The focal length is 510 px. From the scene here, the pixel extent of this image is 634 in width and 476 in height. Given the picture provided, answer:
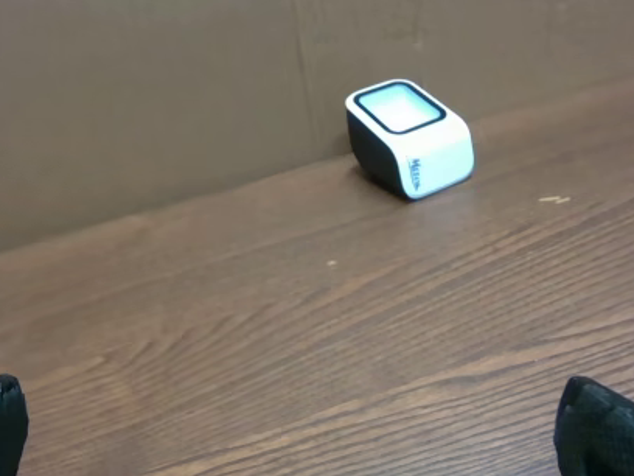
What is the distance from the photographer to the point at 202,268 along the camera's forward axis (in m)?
0.475

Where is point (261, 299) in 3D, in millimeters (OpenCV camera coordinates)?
(-46, 51, 419)

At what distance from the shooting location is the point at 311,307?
1.314 ft

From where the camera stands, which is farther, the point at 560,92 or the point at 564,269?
the point at 560,92

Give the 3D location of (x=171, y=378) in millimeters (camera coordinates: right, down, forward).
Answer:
(-104, 100, 357)

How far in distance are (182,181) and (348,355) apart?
0.364m

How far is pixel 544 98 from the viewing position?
2.287 feet

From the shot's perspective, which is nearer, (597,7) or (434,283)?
(434,283)

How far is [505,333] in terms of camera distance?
0.344 meters

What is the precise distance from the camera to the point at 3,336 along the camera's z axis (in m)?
0.434

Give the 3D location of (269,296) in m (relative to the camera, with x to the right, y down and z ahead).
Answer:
(-0.040, 0.048, 0.421)

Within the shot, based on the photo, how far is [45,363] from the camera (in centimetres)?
39.2

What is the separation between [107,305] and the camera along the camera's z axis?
0.447 m

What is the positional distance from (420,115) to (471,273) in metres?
0.196

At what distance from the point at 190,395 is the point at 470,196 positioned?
32.5 centimetres

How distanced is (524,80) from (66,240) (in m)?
0.618

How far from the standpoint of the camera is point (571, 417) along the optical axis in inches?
3.45

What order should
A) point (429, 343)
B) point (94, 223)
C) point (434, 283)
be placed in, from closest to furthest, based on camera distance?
point (429, 343)
point (434, 283)
point (94, 223)

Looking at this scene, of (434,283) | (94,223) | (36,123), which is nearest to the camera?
(434,283)

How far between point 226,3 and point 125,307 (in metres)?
0.342

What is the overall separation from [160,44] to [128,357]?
0.347 m

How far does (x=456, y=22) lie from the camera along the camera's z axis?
2.038 feet

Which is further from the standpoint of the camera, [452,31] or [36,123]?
[452,31]
